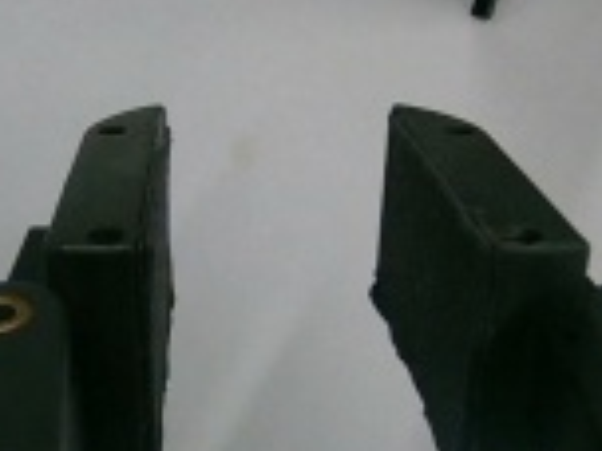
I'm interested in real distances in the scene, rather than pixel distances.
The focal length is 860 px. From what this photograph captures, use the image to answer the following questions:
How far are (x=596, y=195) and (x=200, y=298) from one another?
0.100 metres

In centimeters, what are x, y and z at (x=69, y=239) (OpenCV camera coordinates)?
(-2.2, 0.1, 7.9)

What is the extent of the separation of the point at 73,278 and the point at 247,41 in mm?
130

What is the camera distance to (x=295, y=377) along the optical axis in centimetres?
15.9

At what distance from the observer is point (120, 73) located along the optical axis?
0.184 meters

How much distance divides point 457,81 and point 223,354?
96 millimetres

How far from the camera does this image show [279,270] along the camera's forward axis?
0.170 meters

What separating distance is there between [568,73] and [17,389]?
0.628 ft

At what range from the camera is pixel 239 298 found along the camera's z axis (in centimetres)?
16.4

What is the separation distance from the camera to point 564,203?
0.202 m

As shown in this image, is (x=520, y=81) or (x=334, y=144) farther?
(x=520, y=81)

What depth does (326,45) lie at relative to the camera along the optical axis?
0.677 feet

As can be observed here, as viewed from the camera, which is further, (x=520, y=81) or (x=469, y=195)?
(x=520, y=81)

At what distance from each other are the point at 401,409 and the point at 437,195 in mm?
80

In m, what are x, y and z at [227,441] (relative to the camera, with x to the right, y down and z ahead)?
(-0.013, 0.037, 0.149)

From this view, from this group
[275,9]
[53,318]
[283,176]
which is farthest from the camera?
[275,9]

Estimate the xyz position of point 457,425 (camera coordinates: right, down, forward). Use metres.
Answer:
(0.015, 0.020, 0.087)

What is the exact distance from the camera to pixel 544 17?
0.234m

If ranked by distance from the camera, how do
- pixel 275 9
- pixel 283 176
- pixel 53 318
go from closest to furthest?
pixel 53 318, pixel 283 176, pixel 275 9

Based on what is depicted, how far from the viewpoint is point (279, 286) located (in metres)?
0.168

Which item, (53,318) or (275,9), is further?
(275,9)

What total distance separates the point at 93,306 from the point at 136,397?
0.010 m

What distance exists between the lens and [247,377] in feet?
0.514
